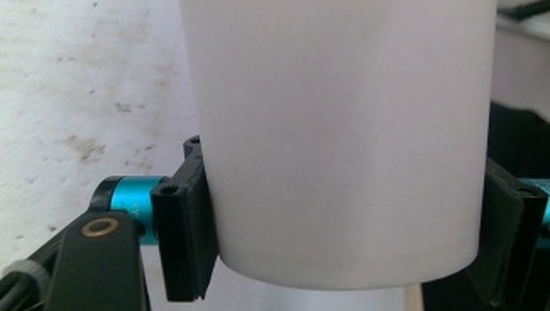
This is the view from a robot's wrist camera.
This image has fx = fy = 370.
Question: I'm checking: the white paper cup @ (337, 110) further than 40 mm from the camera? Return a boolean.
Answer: true

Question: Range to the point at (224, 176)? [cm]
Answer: 8 cm

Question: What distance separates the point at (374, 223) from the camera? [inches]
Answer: 3 in

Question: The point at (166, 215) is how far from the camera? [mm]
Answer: 77 mm

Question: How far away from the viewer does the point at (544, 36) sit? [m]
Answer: 1.27 m

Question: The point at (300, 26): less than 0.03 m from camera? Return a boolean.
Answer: false

